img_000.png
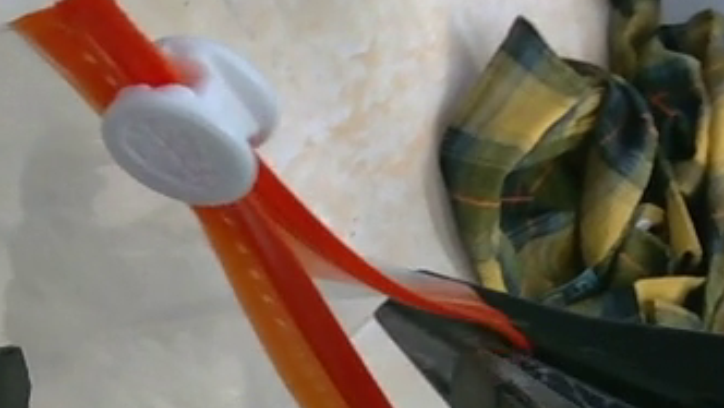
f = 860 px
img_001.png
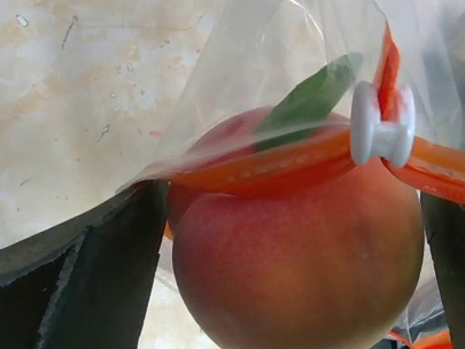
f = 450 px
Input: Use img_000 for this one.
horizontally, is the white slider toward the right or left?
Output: Left
